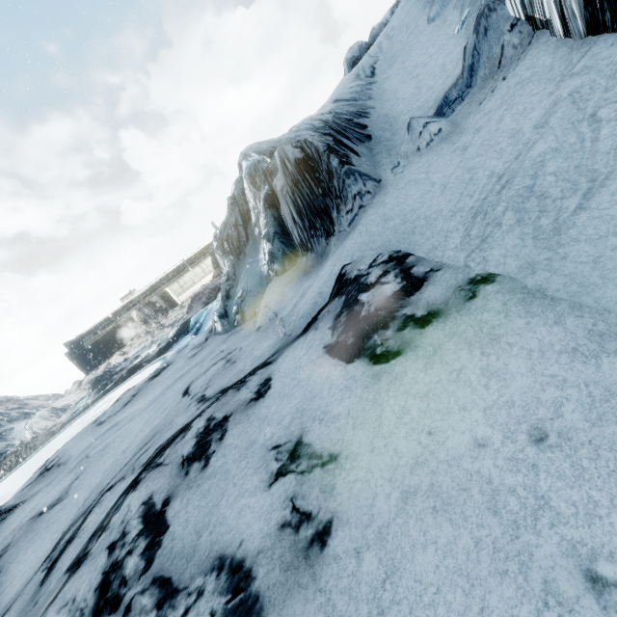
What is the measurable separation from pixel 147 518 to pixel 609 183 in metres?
4.84

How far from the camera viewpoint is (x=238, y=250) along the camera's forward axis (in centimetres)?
1133

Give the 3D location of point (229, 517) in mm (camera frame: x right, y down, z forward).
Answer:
(-602, 1600, 2365)

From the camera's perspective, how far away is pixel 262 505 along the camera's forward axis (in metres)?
2.29

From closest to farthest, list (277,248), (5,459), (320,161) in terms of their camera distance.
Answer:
(320,161), (277,248), (5,459)

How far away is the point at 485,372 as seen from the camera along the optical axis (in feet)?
7.15

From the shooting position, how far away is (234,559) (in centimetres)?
203

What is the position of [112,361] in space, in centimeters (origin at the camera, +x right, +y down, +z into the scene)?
(-2210, 592, 3475)

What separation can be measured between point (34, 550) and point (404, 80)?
12.6 meters

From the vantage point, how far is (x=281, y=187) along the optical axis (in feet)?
25.3

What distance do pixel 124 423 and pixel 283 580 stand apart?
889cm

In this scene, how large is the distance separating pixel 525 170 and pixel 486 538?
11.1 ft

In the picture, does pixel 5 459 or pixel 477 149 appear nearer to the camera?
pixel 477 149

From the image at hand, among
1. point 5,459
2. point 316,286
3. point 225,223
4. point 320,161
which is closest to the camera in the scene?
point 316,286

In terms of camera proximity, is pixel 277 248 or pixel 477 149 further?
pixel 277 248

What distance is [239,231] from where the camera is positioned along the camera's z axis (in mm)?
11344

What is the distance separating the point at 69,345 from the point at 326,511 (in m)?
48.8

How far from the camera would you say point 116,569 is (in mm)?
2535

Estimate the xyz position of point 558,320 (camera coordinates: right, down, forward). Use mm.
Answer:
(1720, 83, 2121)

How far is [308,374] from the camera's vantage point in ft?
11.7

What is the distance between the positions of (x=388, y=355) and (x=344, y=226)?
4286 millimetres

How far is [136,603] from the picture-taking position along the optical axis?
7.09 feet

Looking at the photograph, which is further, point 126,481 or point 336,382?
point 126,481
